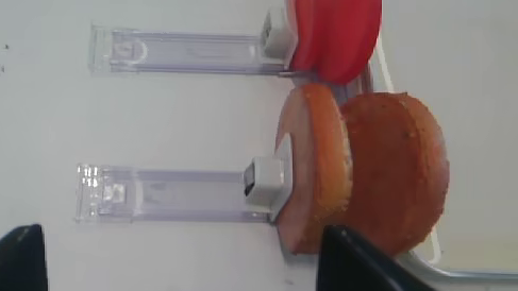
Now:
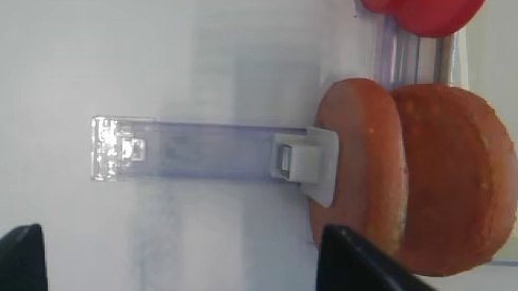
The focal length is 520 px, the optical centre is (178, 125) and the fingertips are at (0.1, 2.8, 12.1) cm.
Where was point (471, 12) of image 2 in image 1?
[371, 46]
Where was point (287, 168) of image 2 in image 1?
[252, 180]
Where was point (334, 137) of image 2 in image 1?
[287, 140]
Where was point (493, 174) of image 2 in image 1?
[417, 122]
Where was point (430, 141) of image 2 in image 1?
[366, 131]
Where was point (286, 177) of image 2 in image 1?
[252, 192]
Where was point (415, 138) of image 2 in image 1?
[356, 137]
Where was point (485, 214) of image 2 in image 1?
[420, 155]
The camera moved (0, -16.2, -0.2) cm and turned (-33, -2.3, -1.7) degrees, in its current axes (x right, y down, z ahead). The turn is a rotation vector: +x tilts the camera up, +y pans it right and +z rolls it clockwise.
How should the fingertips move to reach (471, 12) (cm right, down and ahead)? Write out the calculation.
Same point in image 1: (371, 46)
Lens distortion: small
With the camera's turn undone = (371, 46) rotated by (33, 2.3, 1.7) degrees = (471, -334)
Disparity in y = -334 - 12 = -346 px
Pixels from centre = -334 - 125 = -459 px
Depth = (focal length × move down - pixels from centre × move ahead) / disparity = (520 × (-16.2) - (-459) × (-0.2)) / (-346) = (-8424 - 91.8) / (-346) = -8515.8 / (-346) = 24.6 cm
Right of the camera ≈ 13.7 cm
Down from the camera ≈ -5.3 cm
From the fingertips = (right, down, depth) - fingertips = (13.7, -5.3, 24.6) - (0.1, 2.8, 12.1) = (13.6, -8.1, 12.5) cm
Between the fingers? no
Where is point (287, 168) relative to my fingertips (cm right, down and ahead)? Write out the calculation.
Same point in image 1: (252, 180)
Lens distortion: small
With the camera's turn undone = (252, 180) rotated by (33, 2.3, 1.7) degrees = (287, -137)
Disparity in y = -137 - 168 = -305 px
Pixels from centre = -137 - 125 = -262 px
Depth = (focal length × move down - pixels from centre × move ahead) / disparity = (520 × (-16.2) - (-262) × (-0.2)) / (-305) = (-8424 - 52.4) / (-305) = -8476.4 / (-305) = 27.8 cm
Right of the camera = (x - centre x) × depth / focal length = (287 - 178) × 27.8 / 520 = 5.8 cm
Down from the camera = (y - centre y) × depth / focal length = (168 - 125) × 27.8 / 520 = 2.3 cm
From the fingertips = (right, down, depth) - fingertips = (5.8, 2.3, 27.8) - (0.1, 2.8, 12.1) = (5.7, -0.5, 15.7) cm
Between the fingers? no
